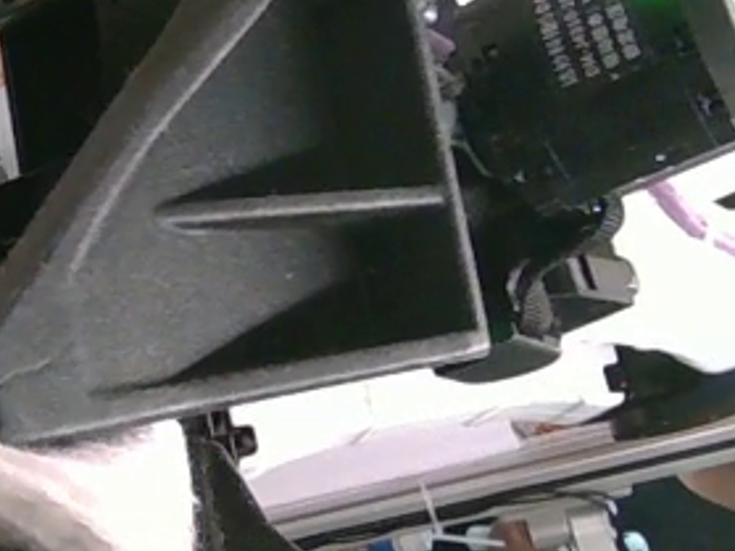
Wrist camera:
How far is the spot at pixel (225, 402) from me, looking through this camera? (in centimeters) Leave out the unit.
12.2
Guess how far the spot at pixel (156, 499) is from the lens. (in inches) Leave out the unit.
4.1
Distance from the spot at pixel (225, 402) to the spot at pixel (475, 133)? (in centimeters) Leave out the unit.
13.2
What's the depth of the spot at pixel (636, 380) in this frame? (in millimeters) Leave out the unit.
524
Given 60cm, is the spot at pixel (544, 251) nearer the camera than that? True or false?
True
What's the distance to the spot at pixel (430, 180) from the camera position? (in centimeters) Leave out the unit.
15.5
